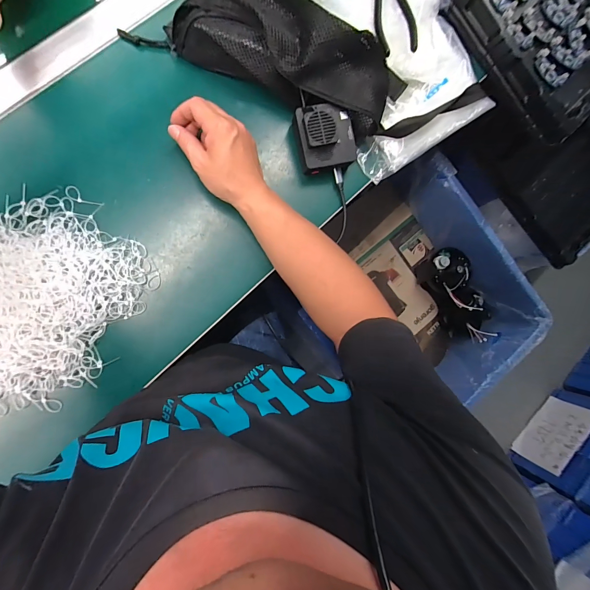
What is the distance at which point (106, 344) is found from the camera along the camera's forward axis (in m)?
0.397

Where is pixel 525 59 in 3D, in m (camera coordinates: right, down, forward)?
(0.381, -0.389, 0.533)

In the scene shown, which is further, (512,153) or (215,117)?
(512,153)

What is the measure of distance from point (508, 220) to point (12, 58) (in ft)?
3.131

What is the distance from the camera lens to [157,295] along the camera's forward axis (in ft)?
1.359

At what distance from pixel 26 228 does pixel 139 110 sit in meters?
0.204

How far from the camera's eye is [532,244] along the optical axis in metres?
0.756

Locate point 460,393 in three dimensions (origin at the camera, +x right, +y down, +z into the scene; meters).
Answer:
(0.365, 0.218, 0.714)

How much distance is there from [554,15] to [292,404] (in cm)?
72.6

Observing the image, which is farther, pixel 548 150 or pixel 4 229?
pixel 548 150

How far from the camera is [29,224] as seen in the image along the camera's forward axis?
380 millimetres

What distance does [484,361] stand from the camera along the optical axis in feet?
2.435

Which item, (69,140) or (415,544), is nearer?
(415,544)

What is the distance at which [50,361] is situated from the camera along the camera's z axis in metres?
0.371

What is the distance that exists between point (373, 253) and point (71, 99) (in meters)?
0.667

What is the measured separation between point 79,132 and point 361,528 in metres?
0.509

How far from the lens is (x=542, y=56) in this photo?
0.505m

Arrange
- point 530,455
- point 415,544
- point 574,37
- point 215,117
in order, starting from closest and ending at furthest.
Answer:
point 415,544 < point 215,117 < point 574,37 < point 530,455

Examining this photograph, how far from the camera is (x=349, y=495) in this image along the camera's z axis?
0.195 m

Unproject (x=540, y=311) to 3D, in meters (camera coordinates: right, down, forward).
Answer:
(0.546, 0.038, 0.718)

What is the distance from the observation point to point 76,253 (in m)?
0.379

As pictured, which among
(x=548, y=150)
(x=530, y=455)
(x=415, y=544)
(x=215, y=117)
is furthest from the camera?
(x=530, y=455)

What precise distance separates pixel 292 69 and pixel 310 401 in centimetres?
38.3
